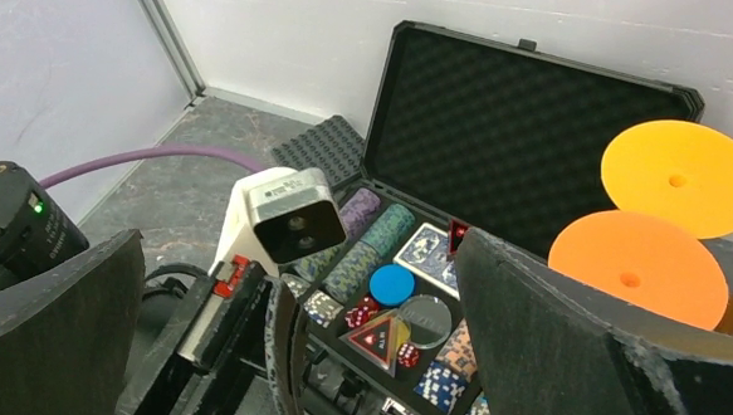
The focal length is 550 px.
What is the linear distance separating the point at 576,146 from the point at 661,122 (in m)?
0.265

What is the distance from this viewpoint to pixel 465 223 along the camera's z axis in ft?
2.156

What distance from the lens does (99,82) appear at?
2.909 ft

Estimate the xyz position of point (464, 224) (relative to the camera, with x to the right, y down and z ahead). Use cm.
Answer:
(11.2, 1.9, 65.2)

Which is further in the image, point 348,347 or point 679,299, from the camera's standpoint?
point 348,347

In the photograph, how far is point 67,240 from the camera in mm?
229

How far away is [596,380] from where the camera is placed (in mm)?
83

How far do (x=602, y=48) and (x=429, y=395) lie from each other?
39.8 centimetres

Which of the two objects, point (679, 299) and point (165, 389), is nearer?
point (165, 389)

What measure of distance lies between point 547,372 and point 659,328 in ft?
0.068

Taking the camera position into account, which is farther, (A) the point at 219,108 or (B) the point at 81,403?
(A) the point at 219,108

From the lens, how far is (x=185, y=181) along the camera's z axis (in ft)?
2.867

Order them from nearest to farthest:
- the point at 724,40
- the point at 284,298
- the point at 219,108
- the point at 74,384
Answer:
the point at 74,384
the point at 284,298
the point at 724,40
the point at 219,108

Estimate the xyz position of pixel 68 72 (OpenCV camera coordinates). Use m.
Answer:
(-0.488, -0.221, 0.830)

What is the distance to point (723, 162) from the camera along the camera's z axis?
1.020ft

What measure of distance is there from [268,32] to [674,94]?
56.7 centimetres

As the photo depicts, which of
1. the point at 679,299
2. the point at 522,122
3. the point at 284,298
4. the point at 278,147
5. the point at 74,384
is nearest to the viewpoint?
the point at 74,384

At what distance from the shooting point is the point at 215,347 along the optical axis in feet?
0.737

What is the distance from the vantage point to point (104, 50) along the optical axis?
2.865ft

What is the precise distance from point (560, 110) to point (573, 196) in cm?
9.3

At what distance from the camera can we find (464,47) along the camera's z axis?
63.1cm

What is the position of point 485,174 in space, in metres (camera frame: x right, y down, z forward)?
(0.137, -0.040, 0.652)

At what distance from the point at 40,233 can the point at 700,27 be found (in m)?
0.572
